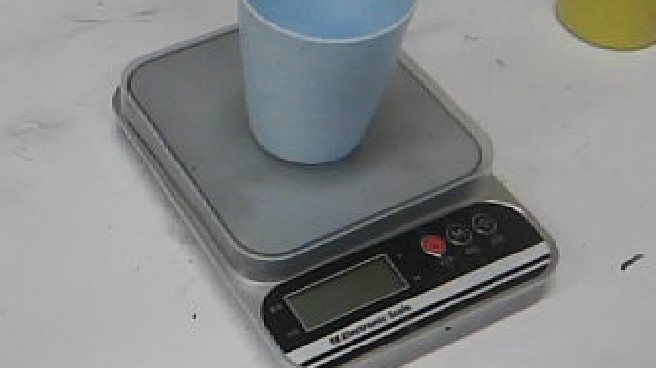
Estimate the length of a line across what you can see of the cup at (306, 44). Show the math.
True size ≈ 6.6 cm
Endpoints: (239, 44), (400, 44)
Size in the image = 400 − 239 = 161 px
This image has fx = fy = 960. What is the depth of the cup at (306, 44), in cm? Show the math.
Distance from the camera = focal length × true size / size in the image = 960 × 6.6 / 161 = 39.4 cm
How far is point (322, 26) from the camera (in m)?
0.45
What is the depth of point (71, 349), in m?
0.43
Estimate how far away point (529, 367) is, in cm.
42.9
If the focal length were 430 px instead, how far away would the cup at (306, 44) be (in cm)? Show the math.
Distance from the camera = focal length × true size / size in the image = 430 × 6.6 / 161 = 17.6 cm
